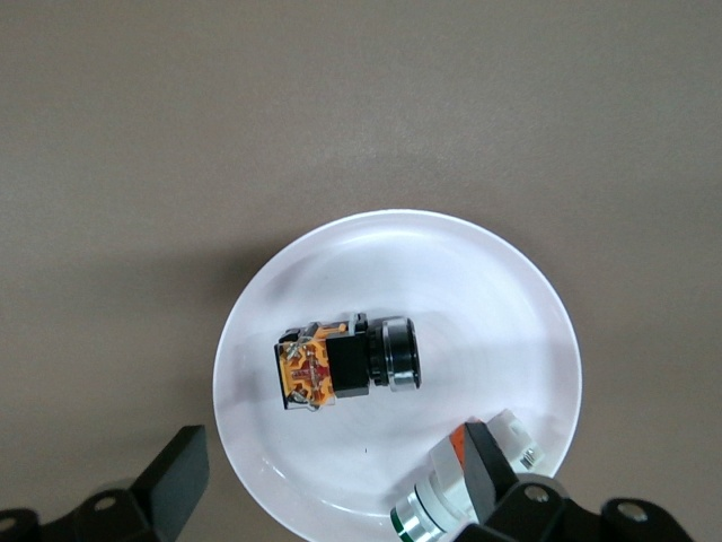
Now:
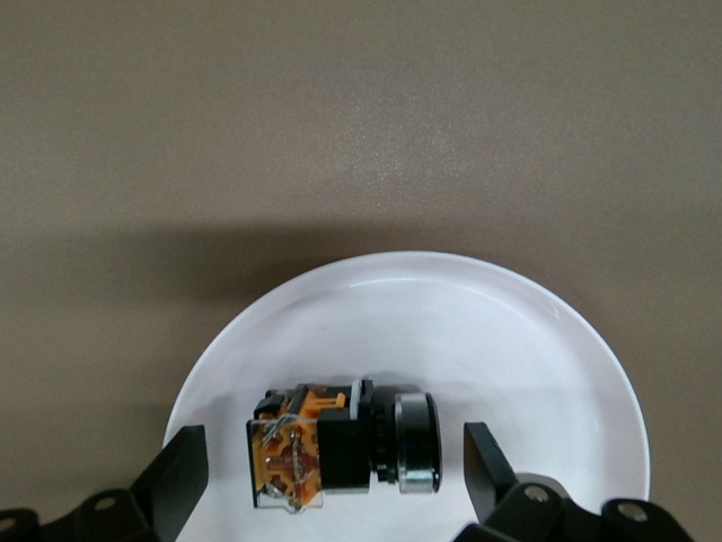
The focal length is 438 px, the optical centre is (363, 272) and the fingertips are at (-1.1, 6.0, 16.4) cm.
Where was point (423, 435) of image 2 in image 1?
[405, 347]
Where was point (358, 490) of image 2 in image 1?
[360, 391]
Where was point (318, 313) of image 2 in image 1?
[320, 265]
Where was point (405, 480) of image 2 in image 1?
[394, 380]
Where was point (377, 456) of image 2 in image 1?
[371, 363]
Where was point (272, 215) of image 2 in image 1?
[280, 195]
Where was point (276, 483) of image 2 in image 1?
[300, 391]
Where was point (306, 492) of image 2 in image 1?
[322, 395]
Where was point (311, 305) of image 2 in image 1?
[314, 260]
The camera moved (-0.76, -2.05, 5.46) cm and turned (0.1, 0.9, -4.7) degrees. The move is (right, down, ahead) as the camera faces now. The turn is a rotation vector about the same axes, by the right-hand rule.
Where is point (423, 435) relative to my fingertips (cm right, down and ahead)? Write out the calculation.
In image 1: (405, 347)
Lens distortion: small
With the camera's turn undone = (405, 347) rotated by (-0.1, -0.9, 4.7) degrees = (392, 351)
Disparity in y = 351 - 435 = -84 px
Pixels from centre = 351 - 272 = 79 px
Depth = (focal length × move down - pixels from centre × move ahead) / disparity = (438 × (-2.05) - 79 × 5.46) / (-84) = (-897.9 - 431.34) / (-84) = -1329.24 / (-84) = 15.8 cm
Right of the camera = (x - centre x) × depth / focal length = (423 - 363) × 15.8 / 438 = 2.2 cm
Down from the camera = (y - centre y) × depth / focal length = (435 - 272) × 15.8 / 438 = 5.9 cm
From the fingertips = (right, down, depth) - fingertips = (2.2, 5.9, 15.8) - (-1.1, 6.0, 16.4) = (3.3, -0.1, -0.6) cm
Between the fingers? maybe
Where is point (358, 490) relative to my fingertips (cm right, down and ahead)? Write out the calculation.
In image 1: (360, 391)
Lens distortion: small
With the camera's turn undone = (360, 391) rotated by (-0.1, -0.9, 4.7) degrees = (343, 391)
Disparity in y = 391 - 490 = -99 px
Pixels from centre = 391 - 272 = 119 px
Depth = (focal length × move down - pixels from centre × move ahead) / disparity = (438 × (-2.05) - 119 × 5.46) / (-99) = (-897.9 - 649.74) / (-99) = -1547.64 / (-99) = 15.6 cm
Right of the camera = (x - centre x) × depth / focal length = (358 - 363) × 15.6 / 438 = -0.2 cm
Down from the camera = (y - centre y) × depth / focal length = (490 - 272) × 15.6 / 438 = 7.8 cm
From the fingertips = (right, down, depth) - fingertips = (-0.2, 7.8, 15.6) - (-1.1, 6.0, 16.4) = (0.9, 1.8, -0.8) cm
Between the fingers? no
